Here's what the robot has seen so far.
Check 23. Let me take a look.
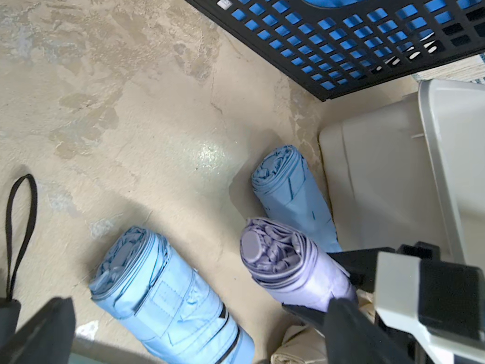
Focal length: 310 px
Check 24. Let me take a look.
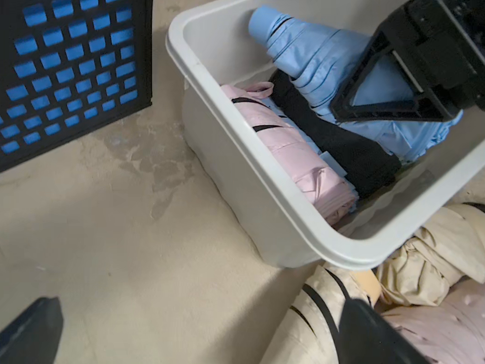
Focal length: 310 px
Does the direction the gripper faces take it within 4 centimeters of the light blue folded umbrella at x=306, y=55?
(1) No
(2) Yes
1
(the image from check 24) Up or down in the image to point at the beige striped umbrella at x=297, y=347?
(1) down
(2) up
1
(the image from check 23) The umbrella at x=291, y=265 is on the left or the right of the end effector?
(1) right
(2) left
1
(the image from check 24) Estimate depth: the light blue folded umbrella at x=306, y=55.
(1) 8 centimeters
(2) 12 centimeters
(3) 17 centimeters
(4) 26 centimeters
4
